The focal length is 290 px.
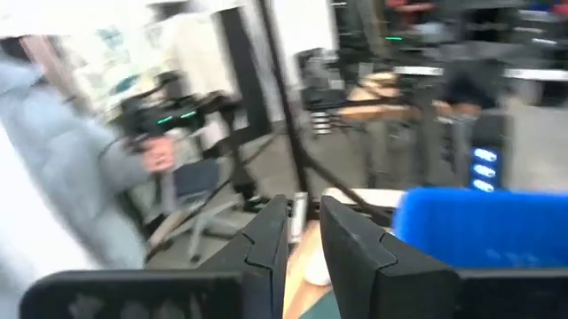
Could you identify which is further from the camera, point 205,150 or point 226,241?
point 205,150

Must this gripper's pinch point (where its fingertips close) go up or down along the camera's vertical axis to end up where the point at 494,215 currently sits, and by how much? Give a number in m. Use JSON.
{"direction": "down", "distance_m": 0.097}

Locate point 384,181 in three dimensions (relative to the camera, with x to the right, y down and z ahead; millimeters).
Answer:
(739, 176, 2082)

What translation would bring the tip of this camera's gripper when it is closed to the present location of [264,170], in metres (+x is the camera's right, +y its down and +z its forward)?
(-0.211, 0.131, 3.057)

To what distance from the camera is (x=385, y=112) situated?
69.00 inches

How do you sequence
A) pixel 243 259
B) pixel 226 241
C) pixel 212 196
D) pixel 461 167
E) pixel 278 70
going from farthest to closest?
pixel 212 196 > pixel 226 241 > pixel 461 167 > pixel 278 70 > pixel 243 259

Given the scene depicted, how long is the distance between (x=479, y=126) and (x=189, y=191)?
2.06 m

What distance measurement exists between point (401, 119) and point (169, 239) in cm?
201.7

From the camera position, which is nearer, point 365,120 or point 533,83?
point 533,83

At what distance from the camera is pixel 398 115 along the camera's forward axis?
1699 mm

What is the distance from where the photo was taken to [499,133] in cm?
184.3

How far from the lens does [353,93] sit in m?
2.19

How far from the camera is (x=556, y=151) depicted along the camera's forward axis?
2.35 meters

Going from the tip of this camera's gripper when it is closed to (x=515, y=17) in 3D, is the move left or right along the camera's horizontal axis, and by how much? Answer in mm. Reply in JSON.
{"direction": "right", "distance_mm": 252}

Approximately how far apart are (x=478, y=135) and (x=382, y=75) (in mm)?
930

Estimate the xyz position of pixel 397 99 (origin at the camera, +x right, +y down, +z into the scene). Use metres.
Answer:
(0.723, -0.361, 1.815)

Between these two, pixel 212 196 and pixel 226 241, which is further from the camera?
pixel 212 196

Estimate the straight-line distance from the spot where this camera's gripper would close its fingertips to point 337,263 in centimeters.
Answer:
2.6

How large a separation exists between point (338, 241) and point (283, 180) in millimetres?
2782

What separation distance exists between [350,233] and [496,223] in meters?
0.64

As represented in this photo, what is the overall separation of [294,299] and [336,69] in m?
1.70

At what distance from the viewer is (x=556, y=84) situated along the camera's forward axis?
0.30 meters

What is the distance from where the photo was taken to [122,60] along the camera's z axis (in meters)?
2.67

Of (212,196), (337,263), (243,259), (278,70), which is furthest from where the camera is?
(212,196)

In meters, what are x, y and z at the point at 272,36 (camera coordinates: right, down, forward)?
(-0.025, -0.296, 0.709)

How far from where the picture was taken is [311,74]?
6.551ft

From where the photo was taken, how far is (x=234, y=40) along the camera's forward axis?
10.822 ft
